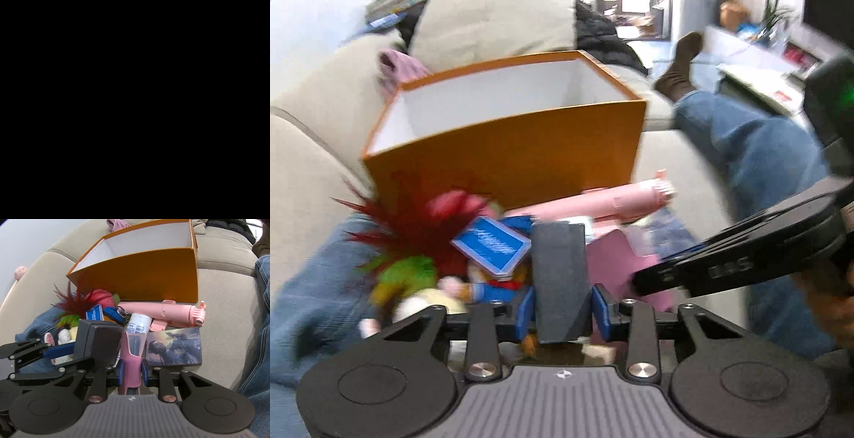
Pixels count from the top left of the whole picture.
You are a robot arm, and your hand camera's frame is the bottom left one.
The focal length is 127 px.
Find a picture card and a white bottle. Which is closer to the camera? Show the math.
Picture card: pixel (174, 347), depth ≈ 17.1 cm
White bottle: pixel (139, 323), depth ≈ 21.2 cm
Comparison: 17.1 < 21.2
Answer: picture card
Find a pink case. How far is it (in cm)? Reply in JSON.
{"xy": [132, 367], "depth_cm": 12.3}
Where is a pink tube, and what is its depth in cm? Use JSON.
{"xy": [162, 313], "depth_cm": 19.1}
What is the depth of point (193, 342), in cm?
16.2
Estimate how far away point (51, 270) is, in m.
0.365
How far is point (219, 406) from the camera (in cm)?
4.4
